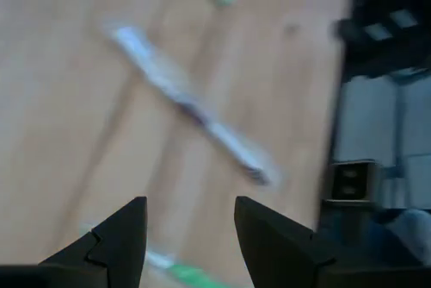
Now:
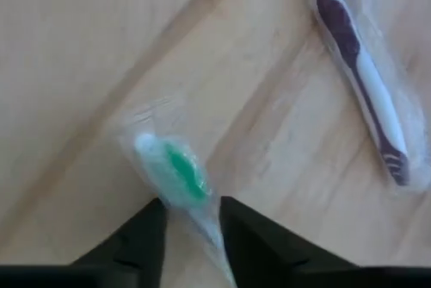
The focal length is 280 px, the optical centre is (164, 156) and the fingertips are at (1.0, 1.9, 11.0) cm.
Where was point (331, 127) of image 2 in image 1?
[210, 163]
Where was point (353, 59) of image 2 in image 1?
[208, 127]
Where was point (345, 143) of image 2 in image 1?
[222, 170]
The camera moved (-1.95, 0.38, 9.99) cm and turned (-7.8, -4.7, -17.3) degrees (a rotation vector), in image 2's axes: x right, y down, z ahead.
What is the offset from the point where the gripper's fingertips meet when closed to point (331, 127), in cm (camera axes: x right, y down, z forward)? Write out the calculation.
Match in image 1: (210, 163)
Lens distortion: small
Without the rotation = (210, 163) rotated by (7.8, 4.7, 17.3) degrees = (235, 142)
Parallax in x = 235 - 331 = -96 px
Pixels from centre = 235 - 164 = 71 px
Depth = (focal length · move right - pixels from centre · move ahead) / parallax = (280 · (-1.95) - 71 · 9.99) / (-96) = (-546 - 709.29) / (-96) = -1255.29 / (-96) = 13.1 cm
Right of the camera = (x - centre x) · depth / focal length = (331 - 164) · 13.1 / 280 = 7.8 cm
Down from the camera = (y - centre y) · depth / focal length = (127 - 156) · 13.1 / 280 = -1.4 cm
Offset = (right, down, depth) - fingertips = (7.8, -1.4, 13.1) - (1.0, 1.9, 11.0) = (6.8, -3.3, 2.1) cm
Between the fingers? no
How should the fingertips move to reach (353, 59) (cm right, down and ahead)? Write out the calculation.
Match in image 1: (208, 127)
Lens distortion: small
Without the rotation = (208, 127) rotated by (7.8, 4.7, 17.3) degrees = (246, 106)
Parallax in x = 246 - 353 = -107 px
Pixels from centre = 246 - 164 = 82 px
Depth = (focal length · move right - pixels from centre · move ahead) / parallax = (280 · (-1.95) - 82 · 9.99) / (-107) = (-546 - 819.18) / (-107) = -1365.18 / (-107) = 12.8 cm
Right of the camera ≈ 8.8 cm
Down from the camera ≈ -4.5 cm
Offset = (right, down, depth) - fingertips = (8.8, -4.5, 12.8) - (1.0, 1.9, 11.0) = (7.8, -6.4, 1.8) cm
Between the fingers? no
